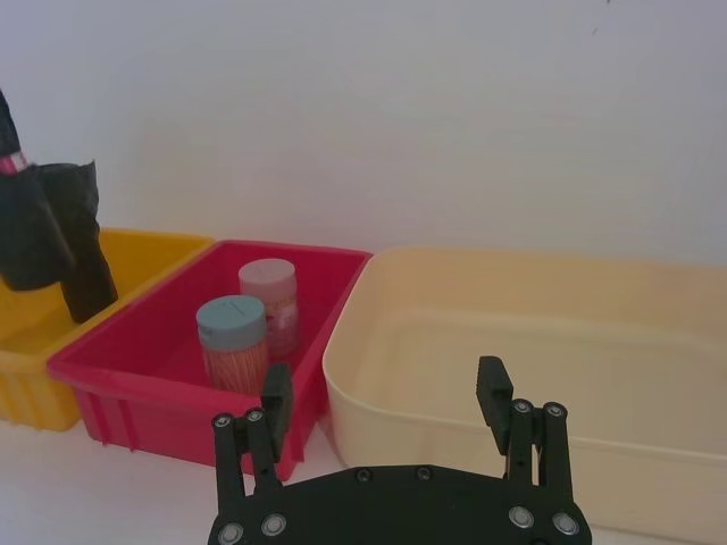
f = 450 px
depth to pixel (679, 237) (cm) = 41.5
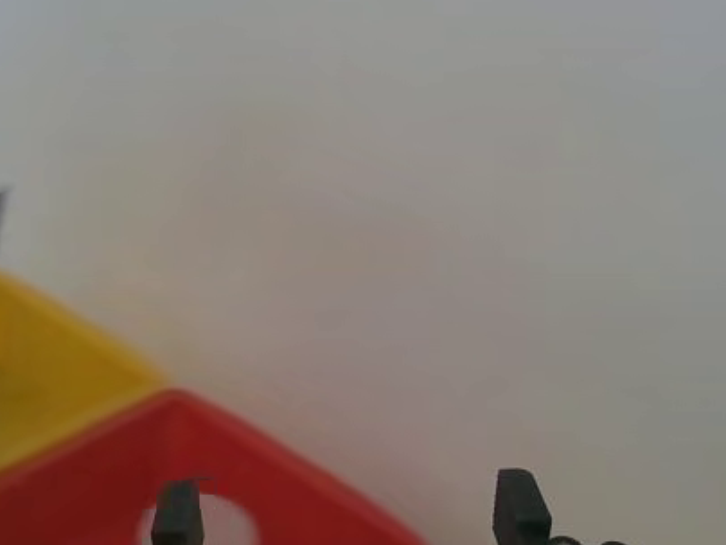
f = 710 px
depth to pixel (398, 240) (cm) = 36.7
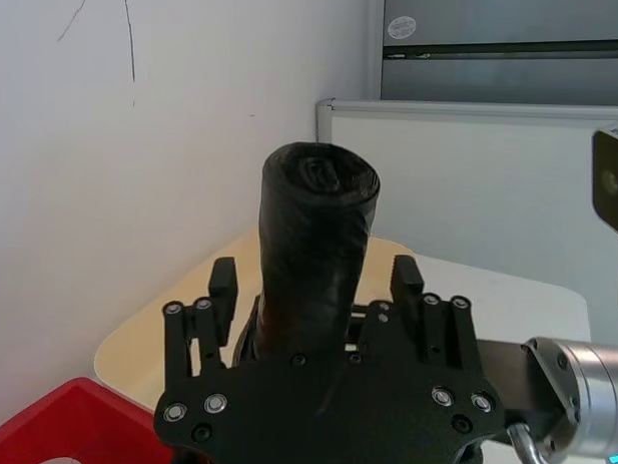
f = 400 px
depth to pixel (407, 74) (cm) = 108.0
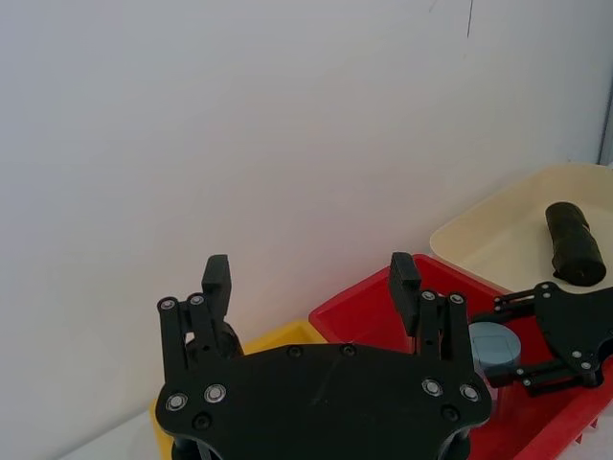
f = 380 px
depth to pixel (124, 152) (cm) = 32.7
